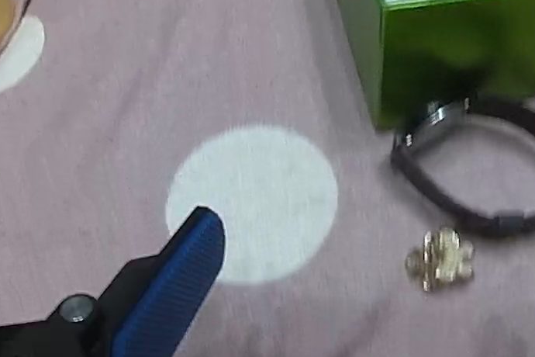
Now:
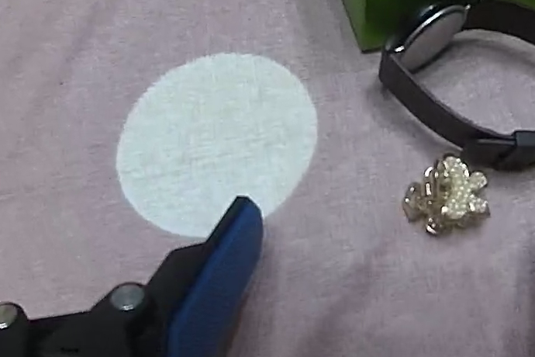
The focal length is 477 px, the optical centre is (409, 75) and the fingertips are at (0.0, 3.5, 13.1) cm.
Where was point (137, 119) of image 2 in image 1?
[182, 181]
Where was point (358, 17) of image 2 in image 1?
[374, 103]
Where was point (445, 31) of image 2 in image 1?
[447, 120]
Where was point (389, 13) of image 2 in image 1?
[400, 99]
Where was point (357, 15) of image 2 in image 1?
[373, 100]
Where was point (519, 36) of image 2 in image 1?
[511, 121]
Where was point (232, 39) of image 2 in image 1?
[264, 114]
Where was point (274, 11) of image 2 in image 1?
[301, 88]
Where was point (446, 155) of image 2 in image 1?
[442, 226]
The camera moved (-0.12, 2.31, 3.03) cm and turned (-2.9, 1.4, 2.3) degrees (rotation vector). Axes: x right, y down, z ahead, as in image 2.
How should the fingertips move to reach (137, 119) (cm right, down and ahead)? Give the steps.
Match in image 1: (182, 181)
Lens distortion: too large to triangulate
Estimated depth ≈ 14.9 cm
Right of the camera ≈ -9.7 cm
Down from the camera ≈ 1.5 cm
From the fingertips = (right, down, depth) - fingertips = (-9.7, 1.5, 14.9) - (0.0, 3.5, 13.1) = (-9.7, -2.0, 1.8) cm
Is that point where the fingertips would close? no
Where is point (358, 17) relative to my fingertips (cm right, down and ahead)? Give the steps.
Match in image 1: (374, 103)
Lens distortion: small
Without the rotation = (374, 103) rotated by (2.9, -1.4, -2.3) degrees = (363, 80)
Disparity in y = 80 - 17 = 63 px
Pixels from centre = 80 - 75 = 5 px
Depth = (focal length × move down - pixels from centre × move ahead) / disparity = (477 × 2.31 - 5 × 3.03) / 63 = (1101.87 - 15.15) / 63 = 1086.72 / 63 = 17.2 cm
Right of the camera = (x - centre x) × depth / focal length = (358 - 409) × 17.2 / 477 = -1.8 cm
Down from the camera = (y - centre y) × depth / focal length = (17 - 75) × 17.2 / 477 = -2.1 cm
From the fingertips = (right, down, depth) - fingertips = (-1.8, -2.1, 17.2) - (0.0, 3.5, 13.1) = (-1.8, -5.6, 4.1) cm
Is that point where the fingertips would close? no
